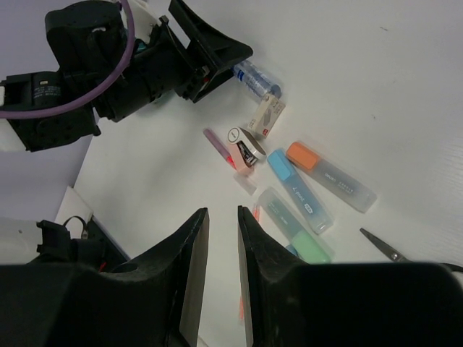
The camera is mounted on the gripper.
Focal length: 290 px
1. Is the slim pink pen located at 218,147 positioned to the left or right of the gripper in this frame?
left
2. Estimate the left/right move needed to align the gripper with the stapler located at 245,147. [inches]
Around 0.9 in right.
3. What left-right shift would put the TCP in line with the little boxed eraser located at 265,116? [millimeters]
50 mm right.
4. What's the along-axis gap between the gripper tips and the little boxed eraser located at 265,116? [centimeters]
21.9 cm along the approach axis.
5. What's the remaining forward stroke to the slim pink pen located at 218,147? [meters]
Still 0.236 m.
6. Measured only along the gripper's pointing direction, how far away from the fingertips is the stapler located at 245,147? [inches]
Something like 7.9 in.
